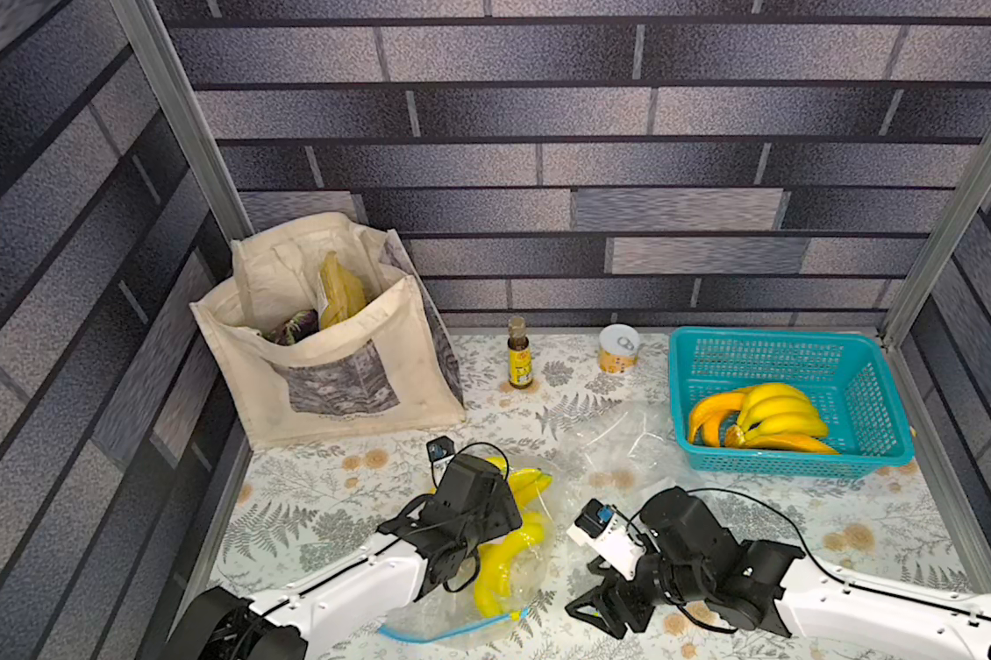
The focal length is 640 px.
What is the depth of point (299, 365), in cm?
86.5
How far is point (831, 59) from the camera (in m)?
0.893
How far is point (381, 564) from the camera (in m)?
0.586
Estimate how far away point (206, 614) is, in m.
0.457
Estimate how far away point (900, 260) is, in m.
1.154
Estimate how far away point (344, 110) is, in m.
0.934
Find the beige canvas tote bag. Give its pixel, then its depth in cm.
(389, 364), 93.8 cm
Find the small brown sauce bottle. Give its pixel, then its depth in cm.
(521, 359), 109.2 cm
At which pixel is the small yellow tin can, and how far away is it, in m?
(617, 347), 1.142 m
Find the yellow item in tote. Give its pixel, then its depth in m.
(345, 294), 0.959 m
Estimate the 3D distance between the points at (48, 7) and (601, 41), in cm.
64.1
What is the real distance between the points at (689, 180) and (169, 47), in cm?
76.8
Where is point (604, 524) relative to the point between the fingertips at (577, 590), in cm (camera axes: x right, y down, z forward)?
2.8, -10.1, -8.7
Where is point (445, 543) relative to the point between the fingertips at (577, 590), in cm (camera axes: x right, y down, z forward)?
-14.0, -9.3, -14.1
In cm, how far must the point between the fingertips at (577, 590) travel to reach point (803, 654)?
32.9
